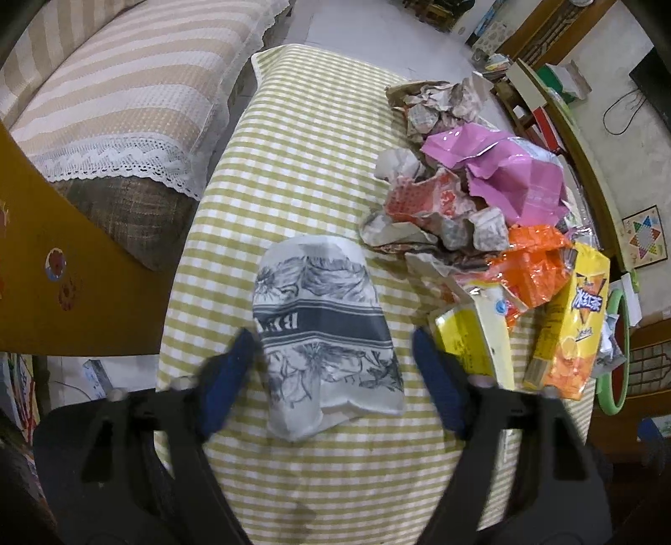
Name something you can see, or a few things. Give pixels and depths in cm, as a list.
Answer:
- crushed grey-and-white paper cup (323, 331): 9.1 cm
- checked tablecloth (302, 151): 16.4 cm

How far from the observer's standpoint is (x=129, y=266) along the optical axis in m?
0.22

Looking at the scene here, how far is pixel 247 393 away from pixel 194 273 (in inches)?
2.65

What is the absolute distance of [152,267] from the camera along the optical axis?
25.4 centimetres

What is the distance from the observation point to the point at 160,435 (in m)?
0.09

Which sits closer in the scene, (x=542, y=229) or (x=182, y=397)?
(x=182, y=397)

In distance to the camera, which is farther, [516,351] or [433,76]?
[433,76]

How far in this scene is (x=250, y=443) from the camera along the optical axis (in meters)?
0.10

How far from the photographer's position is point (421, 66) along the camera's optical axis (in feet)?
3.82

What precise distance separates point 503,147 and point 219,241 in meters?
0.17

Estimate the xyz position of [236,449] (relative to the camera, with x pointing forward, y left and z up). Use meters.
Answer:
(0.100, 0.050, -0.095)

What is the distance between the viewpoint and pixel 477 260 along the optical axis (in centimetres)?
12.2

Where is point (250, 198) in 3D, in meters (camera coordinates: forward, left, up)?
(0.144, 0.049, 0.039)

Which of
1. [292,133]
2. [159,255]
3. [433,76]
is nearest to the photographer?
[292,133]

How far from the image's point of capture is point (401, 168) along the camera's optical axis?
0.13m

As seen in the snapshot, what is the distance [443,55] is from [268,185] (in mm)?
2212

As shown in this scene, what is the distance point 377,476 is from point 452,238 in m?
0.14

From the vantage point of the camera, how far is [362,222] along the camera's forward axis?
0.511ft
